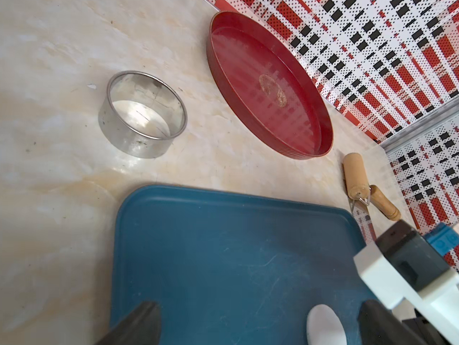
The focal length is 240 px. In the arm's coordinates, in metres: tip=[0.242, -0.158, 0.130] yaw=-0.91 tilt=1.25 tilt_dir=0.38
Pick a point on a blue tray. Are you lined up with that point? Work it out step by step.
Blue tray: pixel (237, 260)
Going straight down, the gripper lands at: (149, 343)
Error right in the image ≈ 0.065 m
Error up in the image ≈ 0.069 m
Image right, in the arm's axes = (cos(yaw), sin(yaw)) = (cos(-0.91), sin(-0.91)) = (0.614, -0.790)
Image up, in the arm's axes = (-sin(yaw), cos(yaw)) = (0.790, 0.614)
Move = error right × image right + error up × image up = 0.065 × (0.614, -0.790) + 0.069 × (0.790, 0.614) = (0.094, -0.009) m
New position = tip + move = (0.242, -0.158) + (0.094, -0.009) = (0.336, -0.167) m
Distance to move = √(0.094² + (-0.009)²) = 0.094 m
Lined up (within 0.02 m)? 0.094 ≥ 0.02, so no
